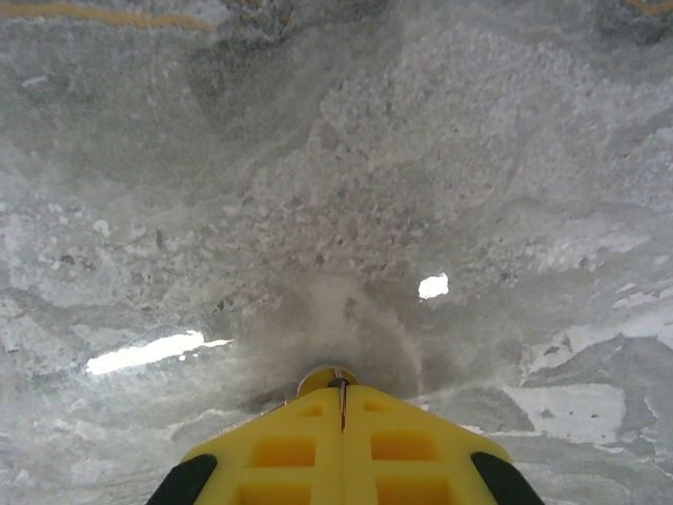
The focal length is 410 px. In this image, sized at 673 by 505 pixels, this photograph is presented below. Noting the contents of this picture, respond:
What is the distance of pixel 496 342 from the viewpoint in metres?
0.094

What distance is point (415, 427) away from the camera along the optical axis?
0.234 ft

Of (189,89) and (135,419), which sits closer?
(189,89)

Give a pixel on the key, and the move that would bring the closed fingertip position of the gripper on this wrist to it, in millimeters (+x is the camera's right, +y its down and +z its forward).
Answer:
(324, 376), offset (-4, -8, -1)

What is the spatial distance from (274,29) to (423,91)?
2.7 cm

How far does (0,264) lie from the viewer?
7.9 centimetres

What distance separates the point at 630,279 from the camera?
0.089 m

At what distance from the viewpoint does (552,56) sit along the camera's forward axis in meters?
0.071

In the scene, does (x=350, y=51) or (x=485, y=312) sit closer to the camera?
(x=350, y=51)

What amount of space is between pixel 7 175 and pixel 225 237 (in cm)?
3.9

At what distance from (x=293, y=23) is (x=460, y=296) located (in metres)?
0.061

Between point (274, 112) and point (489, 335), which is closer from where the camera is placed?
point (274, 112)

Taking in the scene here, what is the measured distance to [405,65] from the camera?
7.0 cm

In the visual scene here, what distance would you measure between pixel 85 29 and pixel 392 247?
0.210 ft

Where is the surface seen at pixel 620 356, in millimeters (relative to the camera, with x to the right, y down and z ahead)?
(68, 25, 98)

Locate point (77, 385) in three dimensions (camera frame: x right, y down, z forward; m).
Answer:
(-0.058, 0.030, 0.091)

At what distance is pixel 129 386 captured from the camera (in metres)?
0.092

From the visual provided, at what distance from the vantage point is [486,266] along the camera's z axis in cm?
8.6
